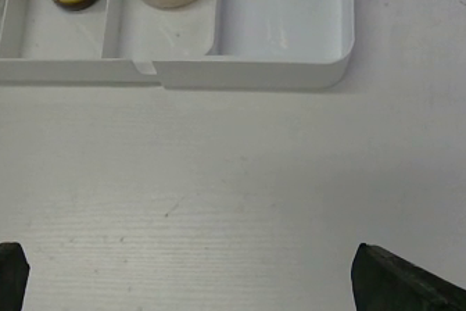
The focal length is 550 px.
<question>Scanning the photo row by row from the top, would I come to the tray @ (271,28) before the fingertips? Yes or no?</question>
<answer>Yes.</answer>
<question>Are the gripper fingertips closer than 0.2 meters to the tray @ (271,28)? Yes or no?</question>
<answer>No.</answer>
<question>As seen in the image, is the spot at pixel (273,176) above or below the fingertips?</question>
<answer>Above.</answer>
